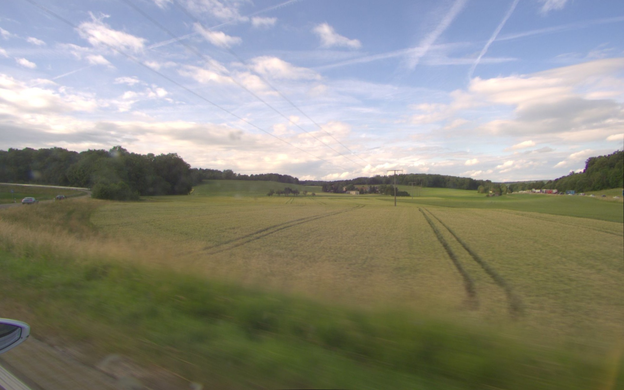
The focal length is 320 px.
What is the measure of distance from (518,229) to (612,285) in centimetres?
2704

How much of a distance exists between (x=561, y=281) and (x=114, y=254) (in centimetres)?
2332

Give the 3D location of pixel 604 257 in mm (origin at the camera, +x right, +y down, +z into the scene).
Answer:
(23981, 4477, 26230)

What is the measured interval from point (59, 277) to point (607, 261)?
3392 cm

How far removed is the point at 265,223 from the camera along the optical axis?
46491 millimetres

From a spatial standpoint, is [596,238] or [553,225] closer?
[596,238]

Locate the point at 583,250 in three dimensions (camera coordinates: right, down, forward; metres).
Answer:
(24.66, 4.35, 29.05)

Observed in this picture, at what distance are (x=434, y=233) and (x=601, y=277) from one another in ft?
57.8

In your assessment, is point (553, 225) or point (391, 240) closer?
point (391, 240)

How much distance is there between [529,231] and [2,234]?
50.8 meters

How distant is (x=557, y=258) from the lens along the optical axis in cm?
2553

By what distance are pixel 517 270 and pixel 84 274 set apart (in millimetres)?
24003

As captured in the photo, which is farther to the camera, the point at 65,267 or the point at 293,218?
the point at 293,218

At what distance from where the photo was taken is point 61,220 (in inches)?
1612

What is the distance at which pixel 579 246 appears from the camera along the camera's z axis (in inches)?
1228

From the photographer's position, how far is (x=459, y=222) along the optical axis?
5418 centimetres

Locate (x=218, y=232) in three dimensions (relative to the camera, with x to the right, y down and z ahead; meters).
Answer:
(-10.98, 3.60, 37.33)

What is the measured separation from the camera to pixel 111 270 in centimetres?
661

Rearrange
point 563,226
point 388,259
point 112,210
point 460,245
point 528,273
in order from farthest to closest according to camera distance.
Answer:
point 112,210 → point 563,226 → point 460,245 → point 388,259 → point 528,273

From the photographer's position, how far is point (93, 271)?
23.9 ft

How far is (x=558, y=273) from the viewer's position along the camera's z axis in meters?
20.9

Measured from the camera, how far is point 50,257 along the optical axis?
28.6 ft

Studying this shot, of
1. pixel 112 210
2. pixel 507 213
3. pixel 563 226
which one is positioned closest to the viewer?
pixel 563 226
